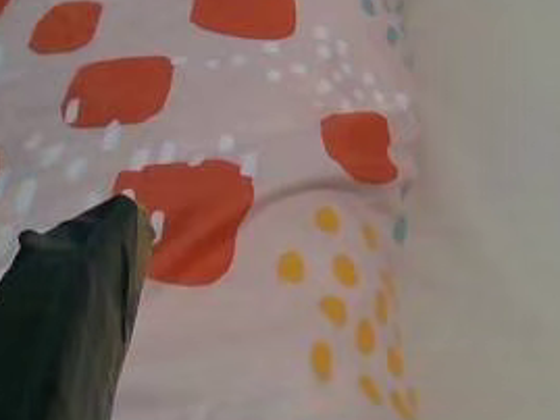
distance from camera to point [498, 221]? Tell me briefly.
Estimated at 52.9 cm.
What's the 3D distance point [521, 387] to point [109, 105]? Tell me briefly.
26.3 cm or so.
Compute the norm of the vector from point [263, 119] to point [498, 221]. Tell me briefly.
Roughly 19.9 cm.
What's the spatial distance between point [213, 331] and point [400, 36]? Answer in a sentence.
It comes to 27.1 cm.
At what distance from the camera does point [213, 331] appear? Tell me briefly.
Estimated at 32.9 cm.
